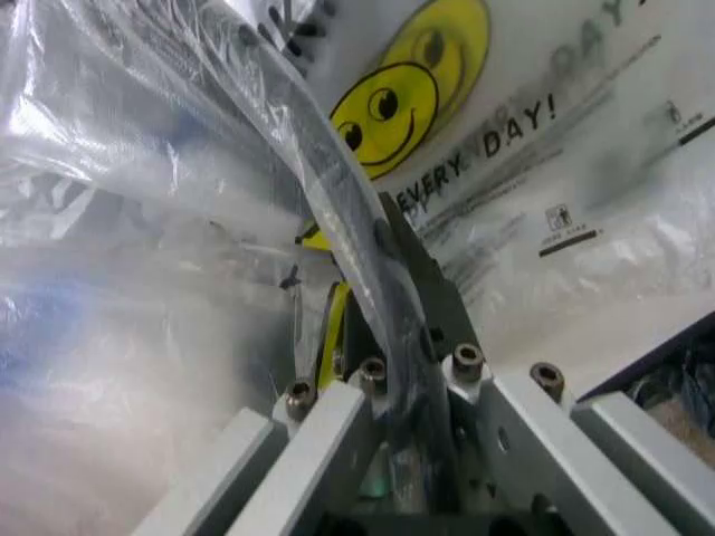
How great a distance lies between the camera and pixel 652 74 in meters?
0.208

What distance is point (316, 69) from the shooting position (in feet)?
0.789

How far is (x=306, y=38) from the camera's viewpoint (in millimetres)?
231

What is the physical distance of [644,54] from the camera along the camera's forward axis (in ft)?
0.672

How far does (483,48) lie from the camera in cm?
22.1
